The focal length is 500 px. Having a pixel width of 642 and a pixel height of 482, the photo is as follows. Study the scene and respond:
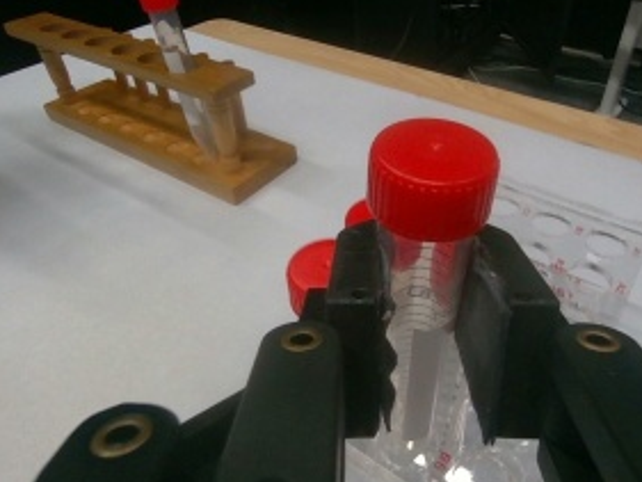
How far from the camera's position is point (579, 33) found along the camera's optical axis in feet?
6.336

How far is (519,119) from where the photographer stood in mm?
454

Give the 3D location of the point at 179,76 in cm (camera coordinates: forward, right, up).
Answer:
(32.0, -8.8, 10.3)

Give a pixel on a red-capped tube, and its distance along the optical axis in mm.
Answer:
[432, 179], 62 mm

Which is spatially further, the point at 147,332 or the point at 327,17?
the point at 327,17

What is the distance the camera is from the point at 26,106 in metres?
0.501

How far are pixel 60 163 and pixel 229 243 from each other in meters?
0.185

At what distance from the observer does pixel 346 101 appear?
0.463 metres

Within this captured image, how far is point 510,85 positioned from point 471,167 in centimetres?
196.8

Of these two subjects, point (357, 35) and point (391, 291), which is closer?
point (391, 291)

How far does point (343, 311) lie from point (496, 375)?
26mm

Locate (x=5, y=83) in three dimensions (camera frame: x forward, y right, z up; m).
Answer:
(0.545, -0.324, 0.164)

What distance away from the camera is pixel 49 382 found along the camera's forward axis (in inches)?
10.22

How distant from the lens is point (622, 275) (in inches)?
7.24

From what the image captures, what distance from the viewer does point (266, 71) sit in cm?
52.5

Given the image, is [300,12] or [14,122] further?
[300,12]

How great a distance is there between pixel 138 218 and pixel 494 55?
6.616 feet

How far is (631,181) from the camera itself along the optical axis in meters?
0.338
